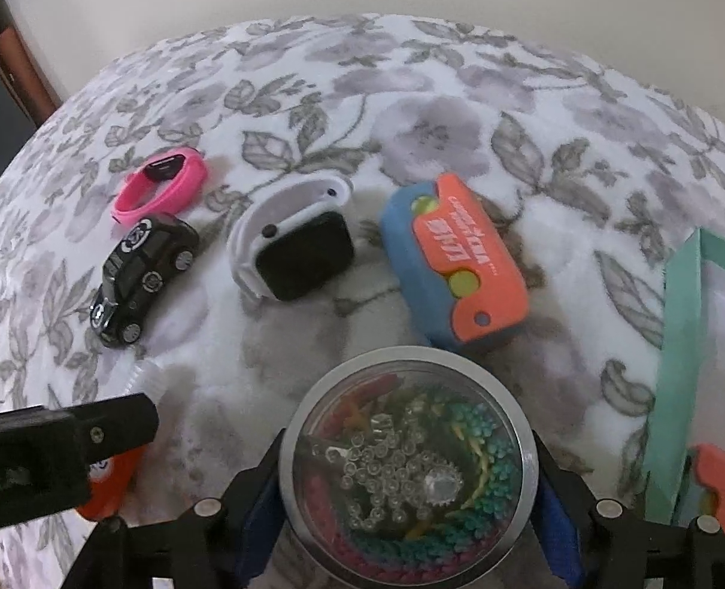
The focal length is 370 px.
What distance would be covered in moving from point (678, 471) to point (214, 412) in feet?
0.538

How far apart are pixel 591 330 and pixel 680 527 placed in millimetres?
87

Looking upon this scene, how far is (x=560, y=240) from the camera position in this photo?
0.145 m

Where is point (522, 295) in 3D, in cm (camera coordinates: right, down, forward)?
(5.3, 0.0, 11.3)

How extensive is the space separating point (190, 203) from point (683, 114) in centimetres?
36.5

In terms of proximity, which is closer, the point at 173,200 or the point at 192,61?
the point at 173,200

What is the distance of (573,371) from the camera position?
0.386 feet

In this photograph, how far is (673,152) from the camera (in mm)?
165

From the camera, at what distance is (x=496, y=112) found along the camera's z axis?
19.1 cm

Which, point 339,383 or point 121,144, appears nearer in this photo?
point 339,383

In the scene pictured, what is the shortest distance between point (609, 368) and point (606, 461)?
0.118 feet

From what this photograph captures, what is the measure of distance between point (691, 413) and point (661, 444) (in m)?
0.018

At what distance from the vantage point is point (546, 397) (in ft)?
0.378

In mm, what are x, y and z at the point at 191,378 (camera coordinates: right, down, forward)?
(-73, 33, 141)

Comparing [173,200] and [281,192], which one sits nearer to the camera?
[281,192]

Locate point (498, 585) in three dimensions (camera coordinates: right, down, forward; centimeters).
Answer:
(4.3, 9.5, 8.7)

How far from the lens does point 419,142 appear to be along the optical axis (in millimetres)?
184

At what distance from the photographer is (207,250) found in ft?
0.563

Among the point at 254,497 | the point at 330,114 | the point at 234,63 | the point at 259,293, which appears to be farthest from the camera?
the point at 234,63

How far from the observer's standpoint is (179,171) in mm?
201

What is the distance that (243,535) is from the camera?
6.5cm

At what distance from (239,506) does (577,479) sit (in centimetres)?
8.5

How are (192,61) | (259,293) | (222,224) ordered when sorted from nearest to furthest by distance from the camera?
(259,293) < (222,224) < (192,61)
